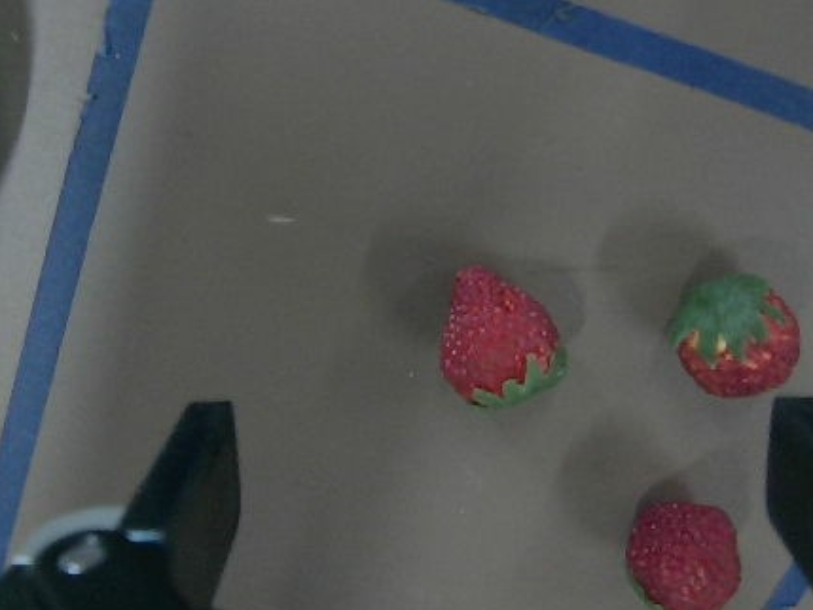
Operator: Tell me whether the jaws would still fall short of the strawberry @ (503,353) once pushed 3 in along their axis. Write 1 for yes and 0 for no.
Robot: 0
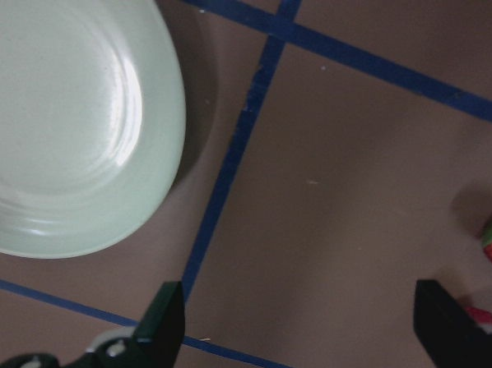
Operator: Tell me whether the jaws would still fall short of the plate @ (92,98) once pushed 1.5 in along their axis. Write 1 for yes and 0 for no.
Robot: 1
